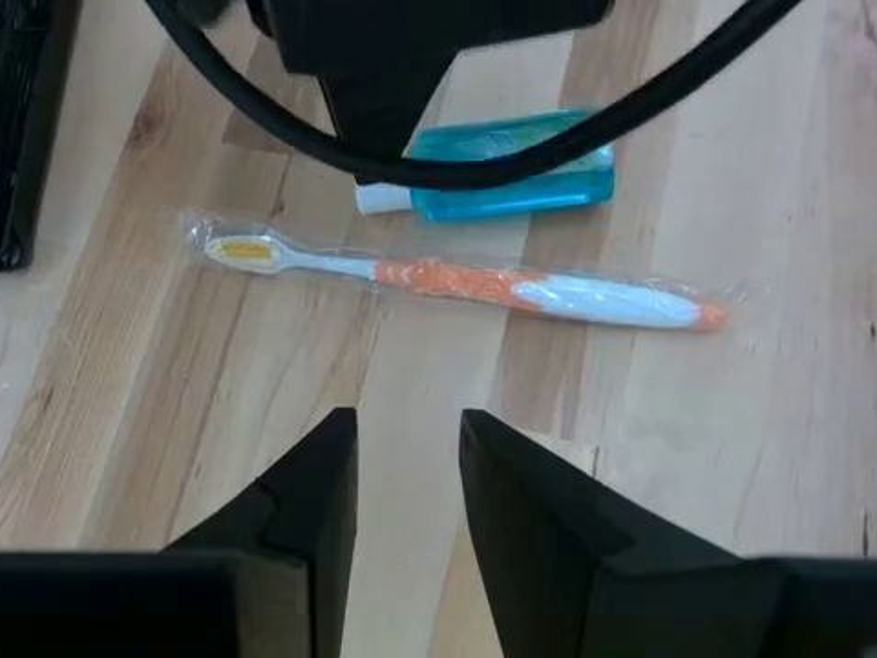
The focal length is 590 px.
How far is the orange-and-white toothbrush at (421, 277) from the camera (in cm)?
21.6
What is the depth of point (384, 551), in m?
0.200
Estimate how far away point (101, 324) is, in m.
0.238
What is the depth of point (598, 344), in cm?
20.5
